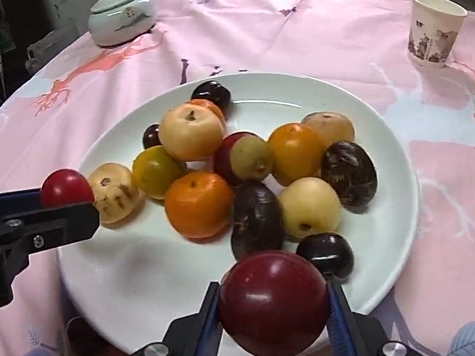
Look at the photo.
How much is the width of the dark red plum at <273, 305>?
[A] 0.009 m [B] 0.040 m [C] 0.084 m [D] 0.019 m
B

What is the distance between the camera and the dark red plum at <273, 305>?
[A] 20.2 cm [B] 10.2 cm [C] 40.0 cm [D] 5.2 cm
B

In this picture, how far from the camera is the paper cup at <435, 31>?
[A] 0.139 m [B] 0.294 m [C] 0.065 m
B

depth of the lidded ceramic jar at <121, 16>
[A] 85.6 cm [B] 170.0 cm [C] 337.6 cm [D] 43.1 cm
D

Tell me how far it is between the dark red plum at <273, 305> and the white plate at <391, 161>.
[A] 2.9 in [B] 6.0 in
B

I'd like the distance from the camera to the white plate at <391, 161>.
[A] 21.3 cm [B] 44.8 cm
A

